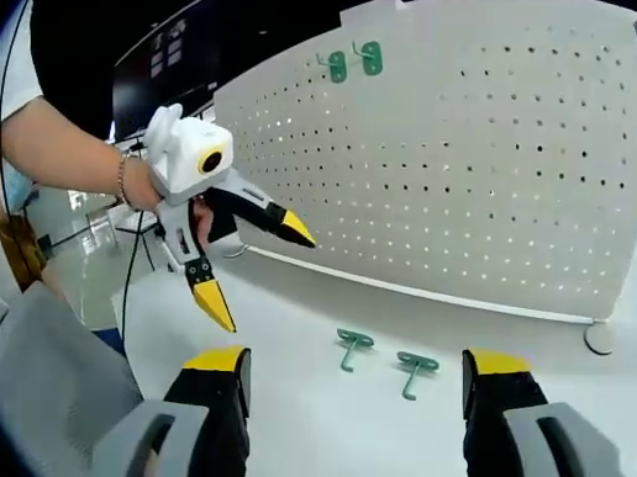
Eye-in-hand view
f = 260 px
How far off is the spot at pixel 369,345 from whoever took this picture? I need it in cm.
about 27.2 cm
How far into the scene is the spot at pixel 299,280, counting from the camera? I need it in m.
about 0.443 m
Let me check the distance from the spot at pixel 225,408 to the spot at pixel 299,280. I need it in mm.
about 375 mm
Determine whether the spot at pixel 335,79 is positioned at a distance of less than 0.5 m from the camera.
yes
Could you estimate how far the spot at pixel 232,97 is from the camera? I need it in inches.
about 17.5 in
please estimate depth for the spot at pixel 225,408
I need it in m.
about 0.068 m
